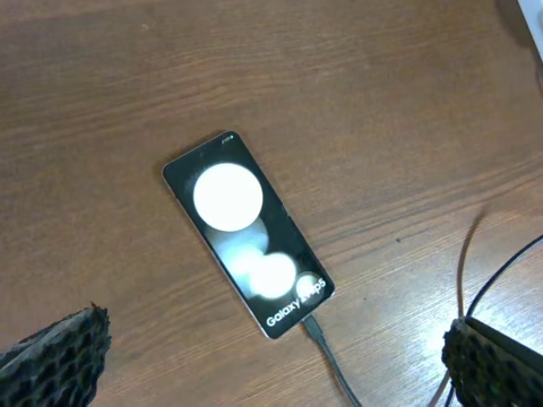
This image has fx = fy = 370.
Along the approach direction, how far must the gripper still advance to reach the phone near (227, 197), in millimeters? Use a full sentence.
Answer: In the pointing direction, the distance still to close between the jaws and the phone near (227, 197) is 205 mm.
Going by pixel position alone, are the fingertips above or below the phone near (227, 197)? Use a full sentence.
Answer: The fingertips appear below the phone near (227, 197) in the photo.
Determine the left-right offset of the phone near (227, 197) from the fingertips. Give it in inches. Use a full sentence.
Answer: The arm's lateral step to align the jaws with the phone near (227, 197) is 1.8 in to the left.
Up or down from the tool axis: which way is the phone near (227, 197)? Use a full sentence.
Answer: In the end effector's frame, the vertical direction toward the phone near (227, 197) is down.
